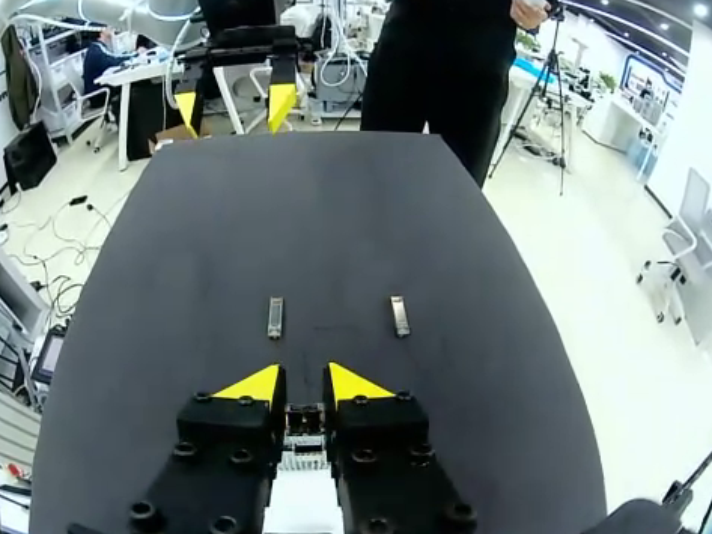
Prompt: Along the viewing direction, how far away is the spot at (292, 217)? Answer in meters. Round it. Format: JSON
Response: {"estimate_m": 0.47}

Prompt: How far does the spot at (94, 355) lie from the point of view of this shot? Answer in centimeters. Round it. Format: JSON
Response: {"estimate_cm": 29}

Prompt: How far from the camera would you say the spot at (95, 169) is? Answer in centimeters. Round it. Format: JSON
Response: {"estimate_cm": 183}

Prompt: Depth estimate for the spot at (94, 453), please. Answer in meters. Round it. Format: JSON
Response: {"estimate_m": 0.21}

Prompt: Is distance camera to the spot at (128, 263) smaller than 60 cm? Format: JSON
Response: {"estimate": true}

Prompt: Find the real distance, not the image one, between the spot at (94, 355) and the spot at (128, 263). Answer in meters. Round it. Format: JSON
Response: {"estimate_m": 0.16}

